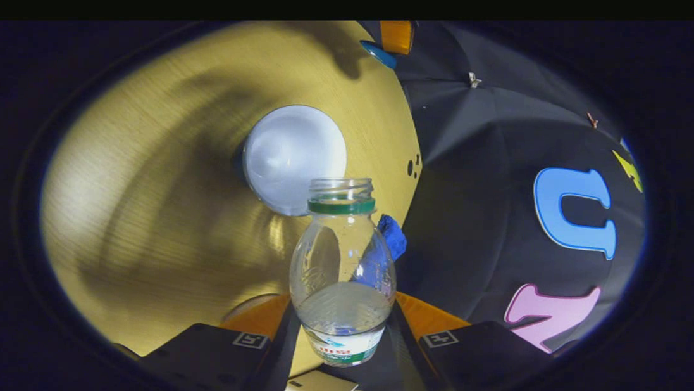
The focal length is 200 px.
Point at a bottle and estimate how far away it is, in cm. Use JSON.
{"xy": [343, 267], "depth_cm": 9.3}
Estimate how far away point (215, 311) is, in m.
0.128
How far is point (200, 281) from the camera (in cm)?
11.5
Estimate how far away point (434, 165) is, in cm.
57.1
